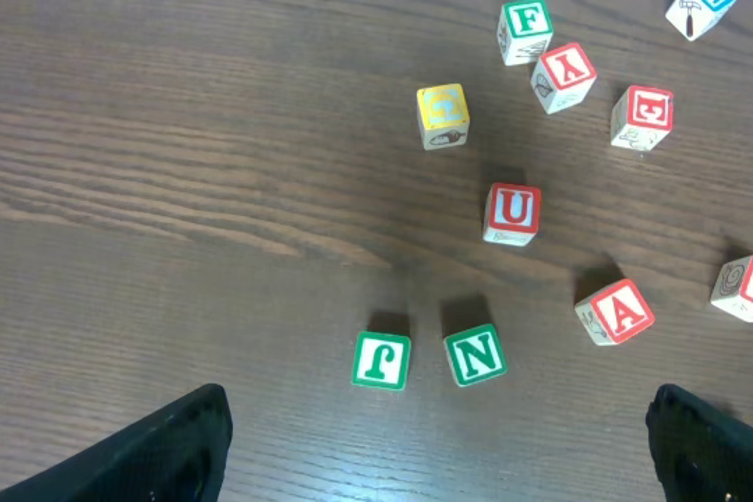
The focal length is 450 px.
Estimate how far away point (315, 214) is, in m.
0.307
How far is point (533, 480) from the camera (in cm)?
27.1
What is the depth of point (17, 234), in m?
0.299
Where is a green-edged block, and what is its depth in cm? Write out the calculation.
Location: (474, 350)
Edge pixels: (449, 363), (501, 347)
Span in pixels = √((501 - 449)² + (363 - 347)²) = 54 px
Physical span ≈ 3.1 cm
Depth = focal length · physical span / span in pixels = 450 · 3.1 / 54 = 25.8 cm
